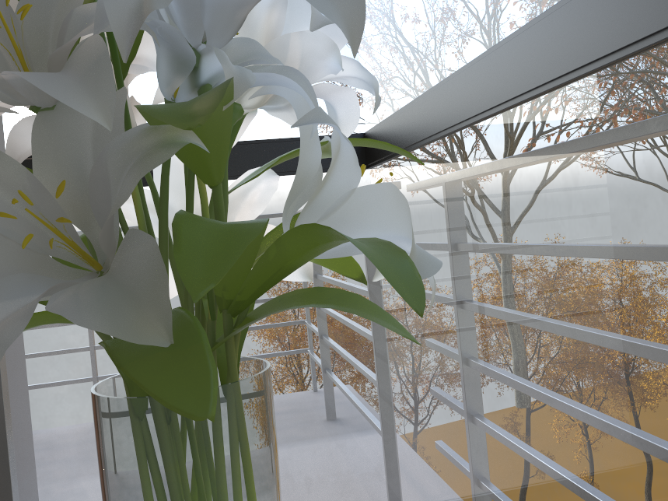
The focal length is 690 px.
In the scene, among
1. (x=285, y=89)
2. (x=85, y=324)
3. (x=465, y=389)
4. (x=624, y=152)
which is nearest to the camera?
(x=85, y=324)

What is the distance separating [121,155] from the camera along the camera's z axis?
43 centimetres

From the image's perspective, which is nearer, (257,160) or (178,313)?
(178,313)

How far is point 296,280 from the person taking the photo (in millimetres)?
781

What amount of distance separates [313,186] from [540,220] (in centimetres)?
241

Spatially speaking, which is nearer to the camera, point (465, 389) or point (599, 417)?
point (599, 417)

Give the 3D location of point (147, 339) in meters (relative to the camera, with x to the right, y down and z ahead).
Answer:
(-0.10, 0.05, 0.39)

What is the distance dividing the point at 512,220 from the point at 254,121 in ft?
6.71

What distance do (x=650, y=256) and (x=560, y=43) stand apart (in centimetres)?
388

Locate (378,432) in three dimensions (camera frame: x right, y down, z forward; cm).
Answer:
(43, 177, 678)

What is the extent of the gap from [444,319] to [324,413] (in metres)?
4.12

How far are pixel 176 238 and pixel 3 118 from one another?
3779mm

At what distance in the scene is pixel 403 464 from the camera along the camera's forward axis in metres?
5.45

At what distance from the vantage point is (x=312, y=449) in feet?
22.3

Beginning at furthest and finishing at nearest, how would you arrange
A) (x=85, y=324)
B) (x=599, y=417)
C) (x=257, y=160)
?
1. (x=599, y=417)
2. (x=257, y=160)
3. (x=85, y=324)

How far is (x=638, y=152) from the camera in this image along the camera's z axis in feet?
8.20

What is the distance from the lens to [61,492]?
5.85 m

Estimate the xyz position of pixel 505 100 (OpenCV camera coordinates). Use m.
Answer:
(0.24, -0.21, 0.94)

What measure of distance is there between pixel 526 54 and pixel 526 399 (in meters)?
20.2

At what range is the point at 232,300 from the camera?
530 mm

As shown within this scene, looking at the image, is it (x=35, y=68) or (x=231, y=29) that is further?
(x=35, y=68)

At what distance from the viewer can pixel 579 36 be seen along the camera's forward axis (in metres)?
0.74

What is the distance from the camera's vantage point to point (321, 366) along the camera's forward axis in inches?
280
